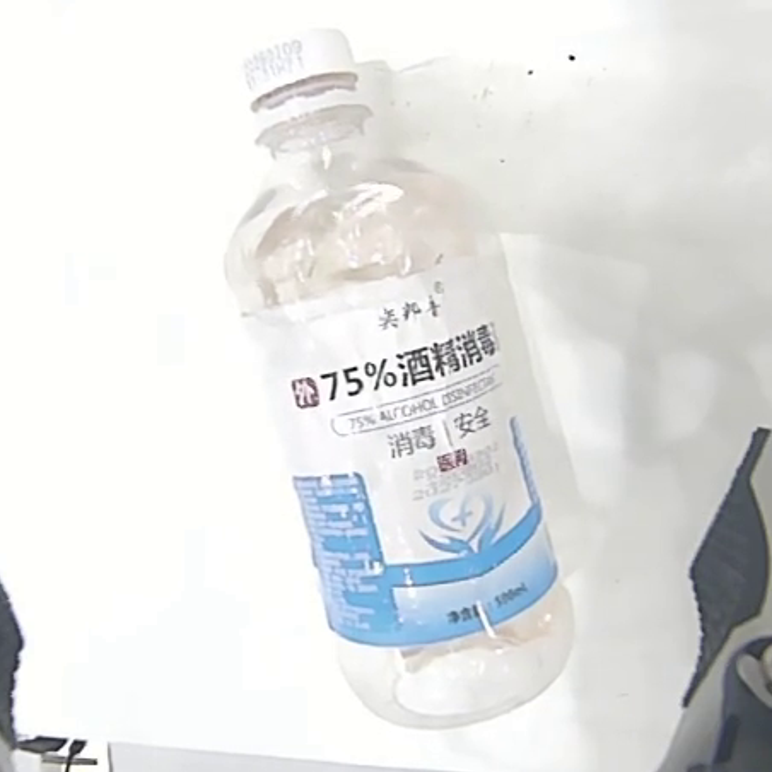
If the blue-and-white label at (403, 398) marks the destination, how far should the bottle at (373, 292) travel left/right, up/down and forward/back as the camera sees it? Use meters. 0.007 m right, 0.024 m down, 0.004 m forward
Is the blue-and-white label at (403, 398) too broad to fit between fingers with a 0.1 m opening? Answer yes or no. No
